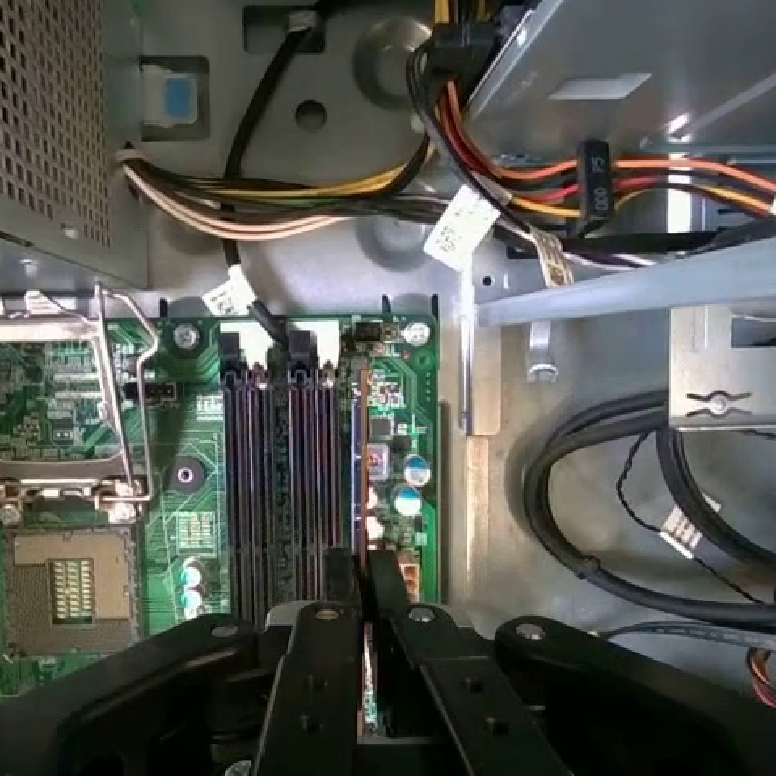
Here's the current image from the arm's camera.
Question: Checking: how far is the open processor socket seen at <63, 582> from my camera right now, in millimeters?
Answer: Approximately 203 mm.

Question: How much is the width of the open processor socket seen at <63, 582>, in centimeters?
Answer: Approximately 4 cm.

